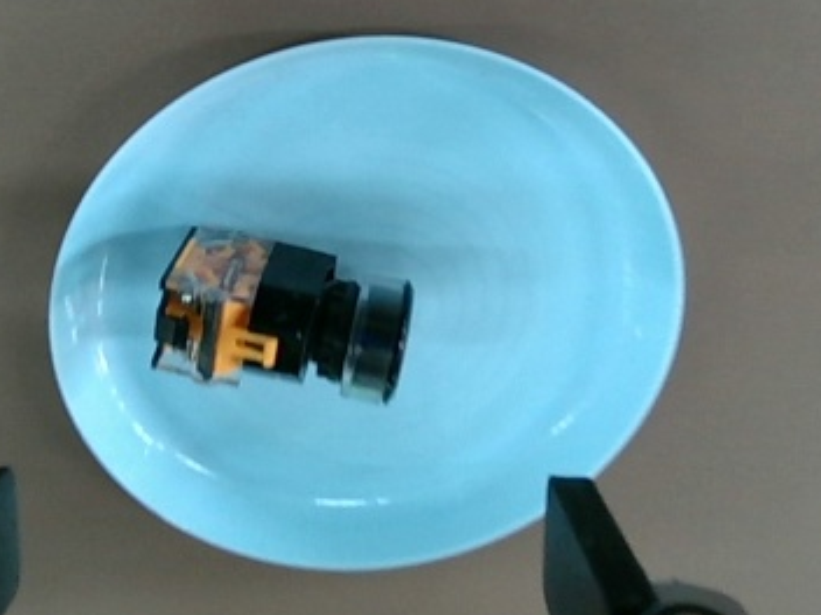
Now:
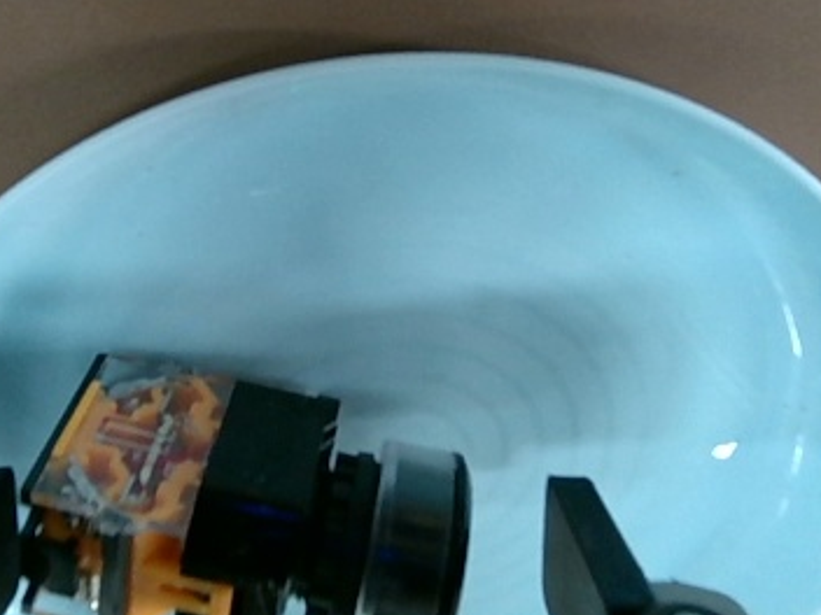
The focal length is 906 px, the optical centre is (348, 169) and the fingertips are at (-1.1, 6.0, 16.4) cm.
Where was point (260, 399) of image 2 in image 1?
[290, 250]
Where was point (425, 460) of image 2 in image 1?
[386, 284]
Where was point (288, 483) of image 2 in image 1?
[308, 286]
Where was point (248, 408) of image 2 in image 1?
[283, 254]
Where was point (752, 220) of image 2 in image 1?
[580, 150]
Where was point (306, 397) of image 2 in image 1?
[317, 251]
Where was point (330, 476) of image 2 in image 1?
[331, 287]
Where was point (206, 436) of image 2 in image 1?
[259, 265]
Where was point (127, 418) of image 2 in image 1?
[213, 256]
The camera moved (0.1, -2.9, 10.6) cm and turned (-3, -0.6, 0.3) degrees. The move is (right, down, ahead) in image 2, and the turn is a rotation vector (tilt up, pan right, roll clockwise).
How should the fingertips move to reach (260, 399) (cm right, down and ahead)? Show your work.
In image 1: (290, 250)
Lens distortion: small
With the camera's turn undone = (290, 250) rotated by (3, 0.6, -0.3) degrees = (300, 203)
Shift in y = 203 − 399 = -196 px
Pixels from centre = 203 − 169 = 34 px
Depth = (focal length × move down − pixels from centre × move ahead) ÷ shift = (906 × (-2.9) − 34 × 10.6) ÷ (-196) = (-2627.4 − 360.4) ÷ (-196) = -2987.8 ÷ (-196) = 15.2 cm
Right of the camera = (x − centre x) × depth ÷ focal length = (260 − 348) × 15.2 ÷ 906 = -1.5 cm
Down from the camera = (y − centre y) × depth ÷ focal length = (399 − 169) × 15.2 ÷ 906 = 3.9 cm
From the fingertips = (right, down, depth) − fingertips = (-1.5, 3.9, 15.2) − (-1.1, 6.0, 16.4) = (-0.4, -2.1, -1.2) cm
Between the fingers? no
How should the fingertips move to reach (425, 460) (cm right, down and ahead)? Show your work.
In image 1: (386, 284)
Lens distortion: small
With the camera's turn undone = (386, 284) rotated by (3, 0.6, -0.3) degrees = (396, 236)
Shift in y = 236 − 460 = -224 px
Pixels from centre = 236 − 169 = 67 px
Depth = (focal length × move down − pixels from centre × move ahead) ÷ shift = (906 × (-2.9) − 67 × 10.6) ÷ (-224) = (-2627.4 − 710.2) ÷ (-224) = -3337.6 ÷ (-224) = 14.9 cm
Right of the camera = (x − centre x) × depth ÷ focal length = (425 − 348) × 14.9 ÷ 906 = 1.3 cm
Down from the camera = (y − centre y) × depth ÷ focal length = (460 − 169) × 14.9 ÷ 906 = 4.8 cm
From the fingertips = (right, down, depth) − fingertips = (1.3, 4.8, 14.9) − (-1.1, 6.0, 16.4) = (2.4, -1.2, -1.5) cm
Between the fingers? maybe
